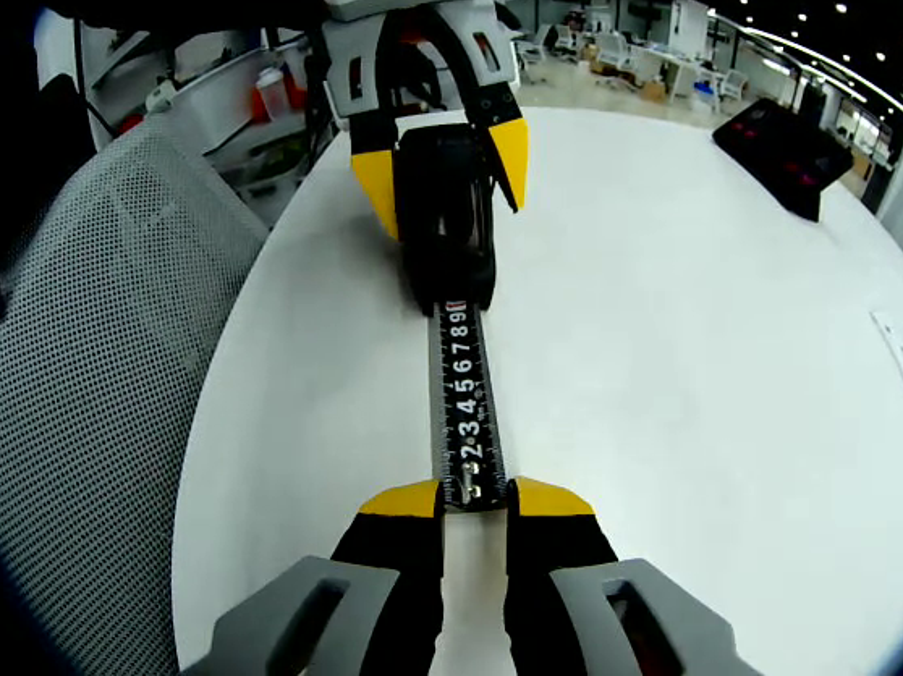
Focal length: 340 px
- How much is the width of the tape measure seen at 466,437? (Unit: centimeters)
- approximately 2.5 centimeters
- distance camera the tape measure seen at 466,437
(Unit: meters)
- approximately 0.131 meters
